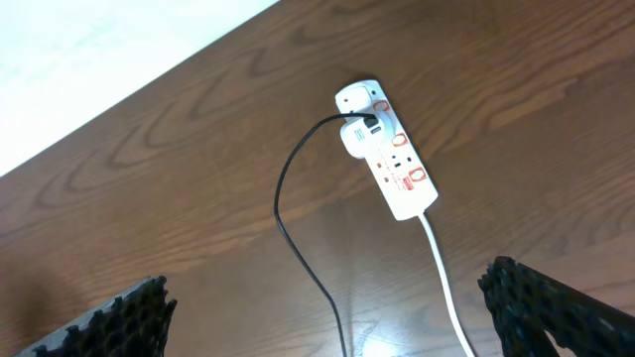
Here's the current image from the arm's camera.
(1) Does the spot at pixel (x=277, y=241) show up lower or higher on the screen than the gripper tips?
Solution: higher
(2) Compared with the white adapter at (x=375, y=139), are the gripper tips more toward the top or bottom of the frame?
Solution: bottom
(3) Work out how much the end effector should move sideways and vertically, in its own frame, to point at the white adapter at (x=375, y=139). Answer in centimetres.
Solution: right by 7.7, down by 5.9
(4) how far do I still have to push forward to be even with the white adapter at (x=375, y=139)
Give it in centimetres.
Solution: 33.3
